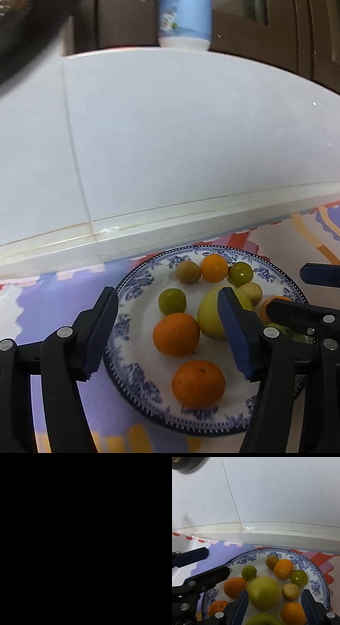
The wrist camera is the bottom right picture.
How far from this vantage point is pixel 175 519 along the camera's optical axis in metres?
0.416

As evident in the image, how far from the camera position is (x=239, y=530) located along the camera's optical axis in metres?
0.290

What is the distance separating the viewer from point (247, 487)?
8.62 inches

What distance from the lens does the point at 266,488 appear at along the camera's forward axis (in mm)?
206

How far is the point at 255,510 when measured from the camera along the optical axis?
24.8 cm

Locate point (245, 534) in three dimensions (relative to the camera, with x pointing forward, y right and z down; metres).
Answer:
(0.282, -0.024, -0.015)

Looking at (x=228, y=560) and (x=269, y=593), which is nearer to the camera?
(x=269, y=593)

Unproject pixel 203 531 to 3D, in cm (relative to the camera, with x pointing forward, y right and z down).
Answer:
(36.1, -17.2, -3.5)

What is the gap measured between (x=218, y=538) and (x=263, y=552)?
0.152 m

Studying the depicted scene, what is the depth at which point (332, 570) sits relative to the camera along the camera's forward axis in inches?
7.02

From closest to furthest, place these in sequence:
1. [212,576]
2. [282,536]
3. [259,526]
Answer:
[212,576] < [282,536] < [259,526]

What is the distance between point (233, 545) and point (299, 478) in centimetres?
21.9

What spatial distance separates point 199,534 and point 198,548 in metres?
0.229

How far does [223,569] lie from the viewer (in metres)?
0.124

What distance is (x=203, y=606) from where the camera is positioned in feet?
0.581

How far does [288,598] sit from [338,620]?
0.353 ft

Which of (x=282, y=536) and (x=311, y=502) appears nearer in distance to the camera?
(x=311, y=502)

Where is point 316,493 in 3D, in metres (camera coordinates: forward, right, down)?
(0.171, 0.095, -0.083)

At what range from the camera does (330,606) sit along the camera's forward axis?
13.3 centimetres

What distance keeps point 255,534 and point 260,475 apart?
13.0 cm

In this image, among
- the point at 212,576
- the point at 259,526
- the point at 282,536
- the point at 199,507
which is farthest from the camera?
the point at 199,507

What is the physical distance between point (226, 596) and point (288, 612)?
11.7cm

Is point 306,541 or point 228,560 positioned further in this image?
point 228,560
